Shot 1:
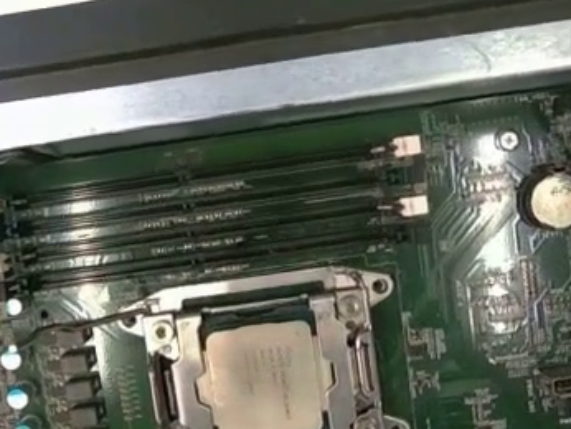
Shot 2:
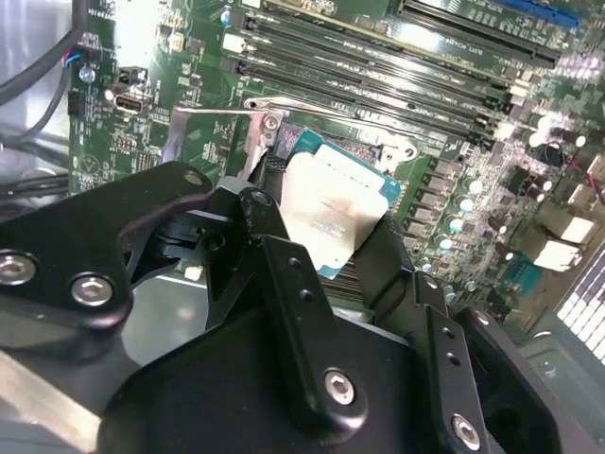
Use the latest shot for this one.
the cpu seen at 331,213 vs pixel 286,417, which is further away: cpu seen at 331,213
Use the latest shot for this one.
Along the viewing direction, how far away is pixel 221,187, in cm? 12.3
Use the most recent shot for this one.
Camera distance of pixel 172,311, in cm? 22.5
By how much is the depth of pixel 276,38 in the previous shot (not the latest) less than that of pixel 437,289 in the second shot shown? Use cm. 3.1
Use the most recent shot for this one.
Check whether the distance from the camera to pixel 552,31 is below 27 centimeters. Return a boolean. True
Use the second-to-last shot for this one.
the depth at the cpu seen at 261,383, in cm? 24.0
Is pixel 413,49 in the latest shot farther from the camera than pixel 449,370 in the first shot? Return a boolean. False
